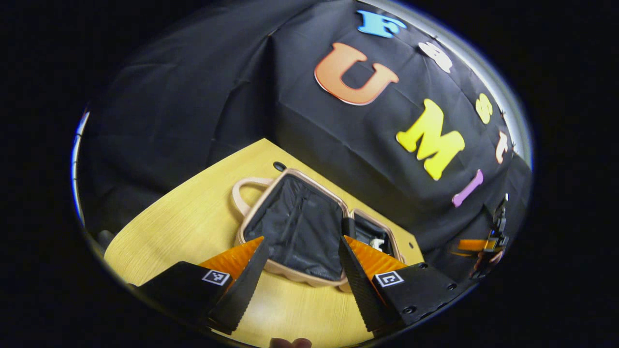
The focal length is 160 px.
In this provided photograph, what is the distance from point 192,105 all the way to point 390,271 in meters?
0.687

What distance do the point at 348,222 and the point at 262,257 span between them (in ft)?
0.996

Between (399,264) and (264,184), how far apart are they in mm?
328

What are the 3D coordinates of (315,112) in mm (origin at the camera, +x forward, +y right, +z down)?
(551, 28, -283)

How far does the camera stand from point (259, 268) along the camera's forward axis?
0.349ft

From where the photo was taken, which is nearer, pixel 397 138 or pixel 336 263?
pixel 336 263

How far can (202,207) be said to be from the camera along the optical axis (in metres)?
0.231

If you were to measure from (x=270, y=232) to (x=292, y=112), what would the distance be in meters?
0.510

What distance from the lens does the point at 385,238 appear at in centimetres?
46.9

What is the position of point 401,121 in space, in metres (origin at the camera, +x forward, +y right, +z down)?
(0.515, 0.383, -0.260)

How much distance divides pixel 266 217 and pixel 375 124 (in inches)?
21.45

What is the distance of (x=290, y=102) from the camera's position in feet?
1.765

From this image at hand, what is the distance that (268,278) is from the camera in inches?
7.90

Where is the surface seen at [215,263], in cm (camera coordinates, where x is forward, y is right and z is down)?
(8.0, -6.7, 7.1)

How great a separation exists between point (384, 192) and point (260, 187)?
567 millimetres

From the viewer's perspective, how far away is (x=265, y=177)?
1.417 feet

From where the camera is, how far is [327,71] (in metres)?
0.468

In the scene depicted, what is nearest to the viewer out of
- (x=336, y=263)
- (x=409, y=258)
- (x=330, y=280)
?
(x=330, y=280)

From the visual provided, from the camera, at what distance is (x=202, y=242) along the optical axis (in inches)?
7.14

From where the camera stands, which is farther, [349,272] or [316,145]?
[316,145]

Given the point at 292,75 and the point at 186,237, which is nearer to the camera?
the point at 186,237

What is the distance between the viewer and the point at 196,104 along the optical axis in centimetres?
40.6

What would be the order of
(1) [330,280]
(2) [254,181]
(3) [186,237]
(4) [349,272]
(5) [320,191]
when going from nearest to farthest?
1. (4) [349,272]
2. (3) [186,237]
3. (1) [330,280]
4. (2) [254,181]
5. (5) [320,191]
